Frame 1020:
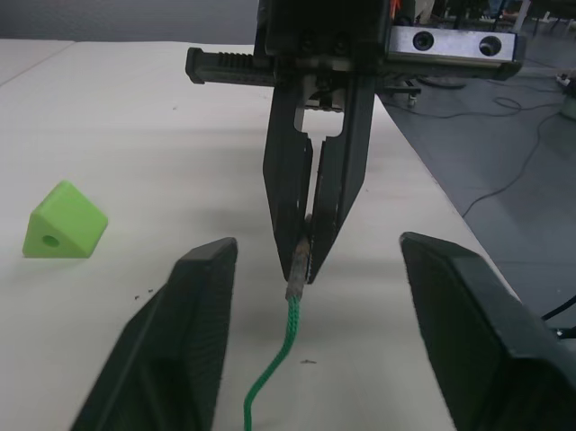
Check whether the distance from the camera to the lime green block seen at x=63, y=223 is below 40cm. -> Yes
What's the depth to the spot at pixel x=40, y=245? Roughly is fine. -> 17cm
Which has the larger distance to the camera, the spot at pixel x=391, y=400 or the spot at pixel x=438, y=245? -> The spot at pixel x=391, y=400
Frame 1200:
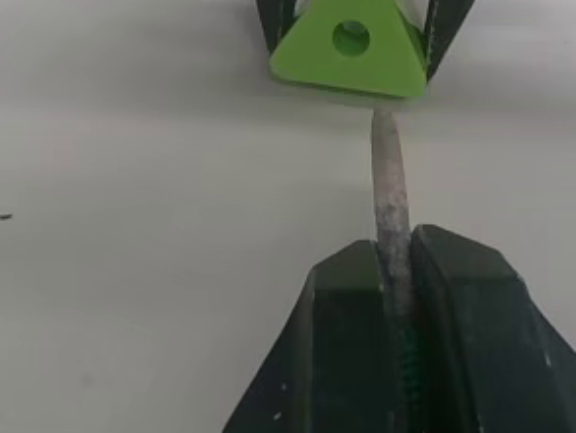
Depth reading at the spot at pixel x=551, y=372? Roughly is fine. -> 7cm
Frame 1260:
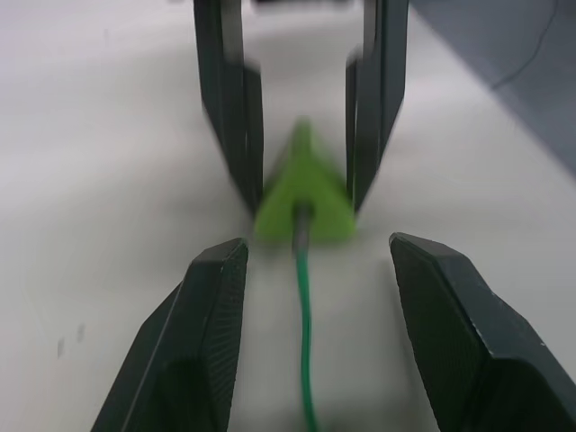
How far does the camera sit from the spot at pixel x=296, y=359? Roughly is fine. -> 9cm
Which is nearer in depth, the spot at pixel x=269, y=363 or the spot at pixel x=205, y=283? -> The spot at pixel x=205, y=283
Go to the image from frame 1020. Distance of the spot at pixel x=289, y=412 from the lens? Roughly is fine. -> 12cm
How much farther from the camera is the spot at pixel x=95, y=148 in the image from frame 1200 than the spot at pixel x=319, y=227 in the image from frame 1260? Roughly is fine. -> 4cm
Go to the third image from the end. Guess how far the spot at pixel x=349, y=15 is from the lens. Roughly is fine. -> 10cm
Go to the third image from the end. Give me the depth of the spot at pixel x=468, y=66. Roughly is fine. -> 11cm
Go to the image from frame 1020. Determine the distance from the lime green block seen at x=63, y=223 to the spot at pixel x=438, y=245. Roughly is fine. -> 17cm
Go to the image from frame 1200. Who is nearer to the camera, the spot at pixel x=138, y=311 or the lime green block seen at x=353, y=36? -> The spot at pixel x=138, y=311
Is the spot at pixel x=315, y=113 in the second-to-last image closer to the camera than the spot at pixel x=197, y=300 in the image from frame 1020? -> No
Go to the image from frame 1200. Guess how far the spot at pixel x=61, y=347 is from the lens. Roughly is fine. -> 12cm
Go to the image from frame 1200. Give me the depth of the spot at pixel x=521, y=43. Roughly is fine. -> 18cm
